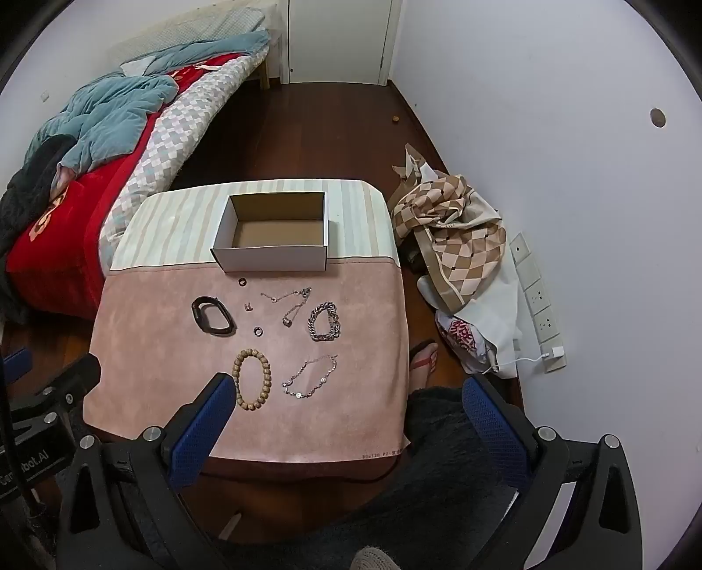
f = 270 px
What is the distance between the camera and the spot at pixel x=250, y=506 in mm? Roughly is fine. 604
camera to the spot at pixel x=377, y=217 distance pls
[mm] Roughly is fine. 512
What's the range from the camera to the spot at pixel x=530, y=239 in mm? Roughly is fine. 701
